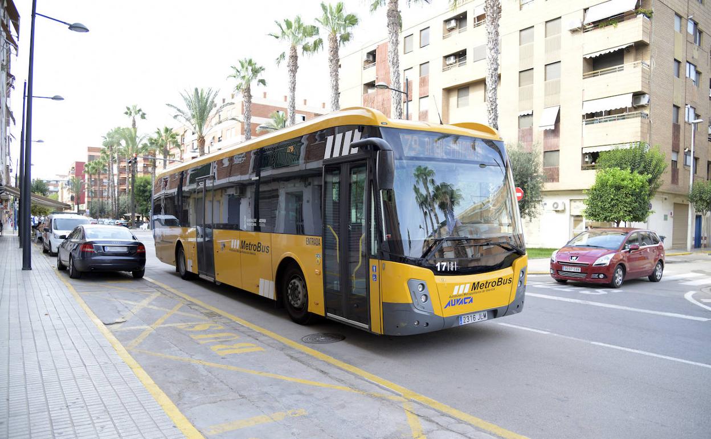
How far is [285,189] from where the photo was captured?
8.20 metres

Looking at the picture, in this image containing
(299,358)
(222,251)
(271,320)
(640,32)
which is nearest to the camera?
(299,358)

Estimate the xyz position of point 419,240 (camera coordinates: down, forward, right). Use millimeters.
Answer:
(263, 5980, 788)

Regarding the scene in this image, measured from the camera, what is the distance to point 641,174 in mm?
25469

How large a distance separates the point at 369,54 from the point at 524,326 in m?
41.1

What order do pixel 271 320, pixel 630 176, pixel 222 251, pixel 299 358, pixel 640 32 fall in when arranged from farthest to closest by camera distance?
pixel 640 32
pixel 630 176
pixel 222 251
pixel 271 320
pixel 299 358

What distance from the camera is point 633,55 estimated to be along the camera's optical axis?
94.8 feet

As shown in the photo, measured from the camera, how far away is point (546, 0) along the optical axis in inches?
1267

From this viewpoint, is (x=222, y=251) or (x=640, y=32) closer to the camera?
(x=222, y=251)

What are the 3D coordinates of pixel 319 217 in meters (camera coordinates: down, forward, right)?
(-0.03, 7.18, -0.53)

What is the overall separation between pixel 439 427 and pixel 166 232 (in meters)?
12.2

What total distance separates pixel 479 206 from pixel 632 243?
9790 millimetres

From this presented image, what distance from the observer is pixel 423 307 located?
594 cm

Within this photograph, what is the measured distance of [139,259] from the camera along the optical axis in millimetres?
13219

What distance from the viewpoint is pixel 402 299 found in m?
5.86

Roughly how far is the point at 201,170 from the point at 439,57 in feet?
102

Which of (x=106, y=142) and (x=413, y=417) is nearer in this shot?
(x=413, y=417)

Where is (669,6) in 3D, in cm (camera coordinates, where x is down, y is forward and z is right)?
(-1335, 3052, 1968)

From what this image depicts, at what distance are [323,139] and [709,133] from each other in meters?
40.3

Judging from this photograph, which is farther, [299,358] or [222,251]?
[222,251]

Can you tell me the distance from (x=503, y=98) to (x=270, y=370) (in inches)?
1300

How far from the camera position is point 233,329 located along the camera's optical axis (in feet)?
25.3

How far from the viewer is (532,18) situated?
108 feet
